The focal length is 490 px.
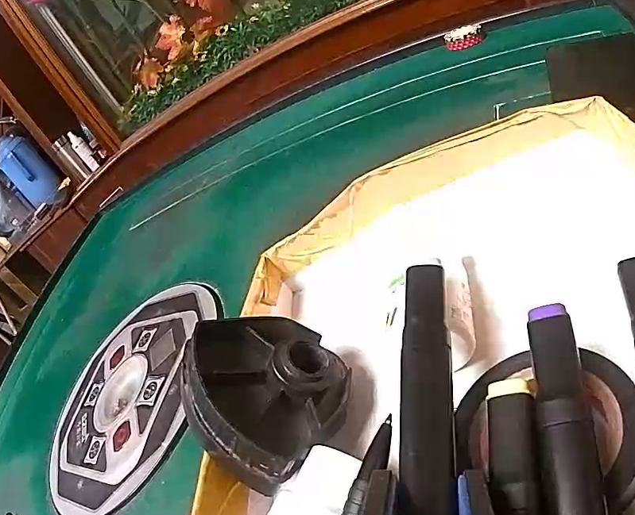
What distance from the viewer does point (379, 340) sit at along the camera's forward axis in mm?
200

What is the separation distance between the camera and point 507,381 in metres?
0.13

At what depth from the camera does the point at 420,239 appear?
0.21m

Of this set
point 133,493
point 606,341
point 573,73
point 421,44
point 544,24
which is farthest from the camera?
point 421,44

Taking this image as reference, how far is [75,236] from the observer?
1.64 m

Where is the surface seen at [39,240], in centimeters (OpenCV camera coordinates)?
(-109.9, -11.9, 169.9)

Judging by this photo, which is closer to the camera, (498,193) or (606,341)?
(606,341)

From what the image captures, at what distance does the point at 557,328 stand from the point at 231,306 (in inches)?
8.84

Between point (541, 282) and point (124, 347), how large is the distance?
31.6 cm

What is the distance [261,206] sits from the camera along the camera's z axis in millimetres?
400

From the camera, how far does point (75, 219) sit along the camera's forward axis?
1.58m

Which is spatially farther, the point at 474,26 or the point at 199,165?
the point at 199,165

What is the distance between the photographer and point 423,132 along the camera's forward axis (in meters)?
0.35

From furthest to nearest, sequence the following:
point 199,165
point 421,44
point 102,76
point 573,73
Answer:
point 102,76, point 199,165, point 421,44, point 573,73

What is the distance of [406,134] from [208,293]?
0.603 ft

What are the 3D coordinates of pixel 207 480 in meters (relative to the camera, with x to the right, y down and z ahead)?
(-0.042, 0.076, 0.158)

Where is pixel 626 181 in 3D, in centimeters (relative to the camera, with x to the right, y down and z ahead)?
(12.3, -3.7, 17.0)

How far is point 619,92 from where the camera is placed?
24.8 centimetres

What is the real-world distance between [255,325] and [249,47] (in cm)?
125.9

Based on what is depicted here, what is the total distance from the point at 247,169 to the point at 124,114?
126.3 centimetres

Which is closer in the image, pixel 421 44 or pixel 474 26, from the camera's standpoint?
pixel 474 26

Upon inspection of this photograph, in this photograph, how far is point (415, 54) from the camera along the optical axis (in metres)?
0.50

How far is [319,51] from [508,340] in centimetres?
116.7
